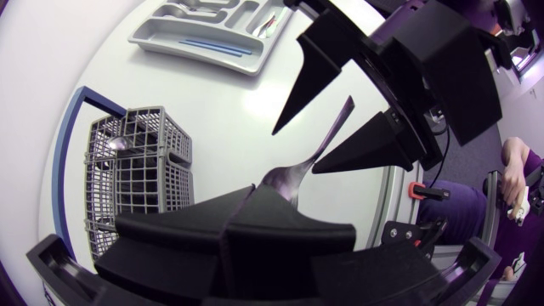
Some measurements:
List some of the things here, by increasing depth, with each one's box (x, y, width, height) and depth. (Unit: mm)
- metal spoon: [107, 136, 26, 14], 185 mm
- gray plastic cutlery basket: [85, 107, 109, 153], 195 mm
- blue chopsticks: [179, 39, 73, 18], 384 mm
- gray cutlery tray: [128, 0, 164, 76], 387 mm

